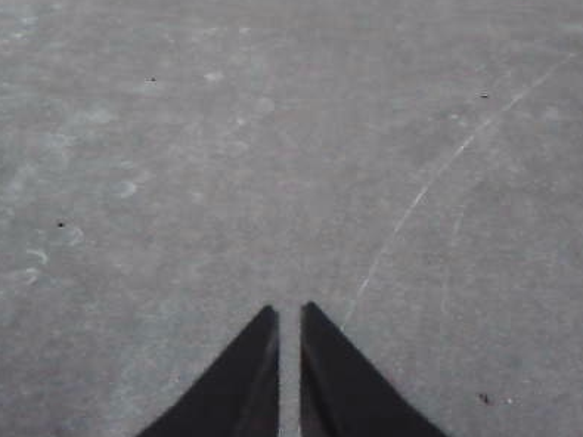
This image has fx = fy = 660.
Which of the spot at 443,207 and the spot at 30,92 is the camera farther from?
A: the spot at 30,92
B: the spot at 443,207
A
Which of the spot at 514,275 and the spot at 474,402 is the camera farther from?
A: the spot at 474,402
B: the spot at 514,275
B
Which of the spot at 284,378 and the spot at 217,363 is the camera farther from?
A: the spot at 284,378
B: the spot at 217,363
A
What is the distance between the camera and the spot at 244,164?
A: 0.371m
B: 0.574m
A
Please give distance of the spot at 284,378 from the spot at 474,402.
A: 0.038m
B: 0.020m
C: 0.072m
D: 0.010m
C
